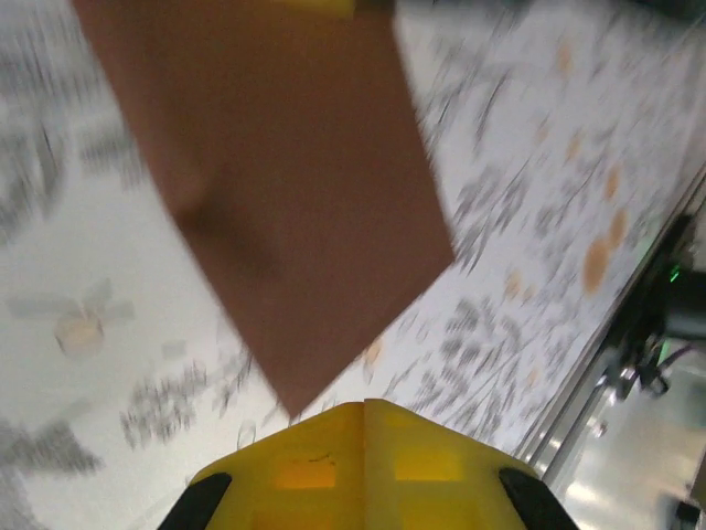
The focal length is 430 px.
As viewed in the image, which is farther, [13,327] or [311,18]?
[311,18]

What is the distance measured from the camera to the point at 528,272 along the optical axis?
0.743 ft

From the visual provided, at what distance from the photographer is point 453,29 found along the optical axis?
0.521 ft

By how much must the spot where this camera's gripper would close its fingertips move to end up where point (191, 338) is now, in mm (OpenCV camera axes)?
(-45, -15, 18)

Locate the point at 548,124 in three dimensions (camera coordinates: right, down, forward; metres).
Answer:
(0.097, -0.072, 0.216)

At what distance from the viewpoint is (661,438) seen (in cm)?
51.0

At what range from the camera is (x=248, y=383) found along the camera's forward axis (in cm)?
12.5

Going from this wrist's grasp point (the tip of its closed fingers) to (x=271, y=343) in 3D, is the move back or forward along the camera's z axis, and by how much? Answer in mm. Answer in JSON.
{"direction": "forward", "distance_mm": 34}

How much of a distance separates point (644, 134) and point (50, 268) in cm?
36.6

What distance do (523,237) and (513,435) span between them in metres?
0.12

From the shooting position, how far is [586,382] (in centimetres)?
31.0

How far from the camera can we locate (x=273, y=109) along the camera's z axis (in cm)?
11.7

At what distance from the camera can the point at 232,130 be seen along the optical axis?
0.11 metres

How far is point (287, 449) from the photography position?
7.2 centimetres

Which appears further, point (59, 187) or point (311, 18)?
point (311, 18)

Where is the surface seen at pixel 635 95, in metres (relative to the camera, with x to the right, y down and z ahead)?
(0.189, -0.115, 0.288)

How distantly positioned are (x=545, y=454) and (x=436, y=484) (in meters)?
0.26

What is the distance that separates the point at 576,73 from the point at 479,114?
3.66 inches

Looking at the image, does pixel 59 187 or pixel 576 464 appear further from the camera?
pixel 576 464

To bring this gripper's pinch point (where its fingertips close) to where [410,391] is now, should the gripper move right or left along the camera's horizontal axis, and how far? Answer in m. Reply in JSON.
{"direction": "right", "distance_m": 0.020}

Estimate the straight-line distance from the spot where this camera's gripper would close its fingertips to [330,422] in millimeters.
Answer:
15

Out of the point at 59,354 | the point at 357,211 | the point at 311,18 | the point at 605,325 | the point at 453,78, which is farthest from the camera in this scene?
the point at 605,325

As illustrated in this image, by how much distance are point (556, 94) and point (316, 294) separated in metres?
0.17

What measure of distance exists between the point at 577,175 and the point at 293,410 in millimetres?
208

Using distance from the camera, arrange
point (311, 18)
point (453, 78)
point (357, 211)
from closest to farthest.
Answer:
point (311, 18)
point (357, 211)
point (453, 78)

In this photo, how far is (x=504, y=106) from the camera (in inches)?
7.40

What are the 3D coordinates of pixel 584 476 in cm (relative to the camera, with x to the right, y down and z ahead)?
(18.2, 16.9, 34.1)
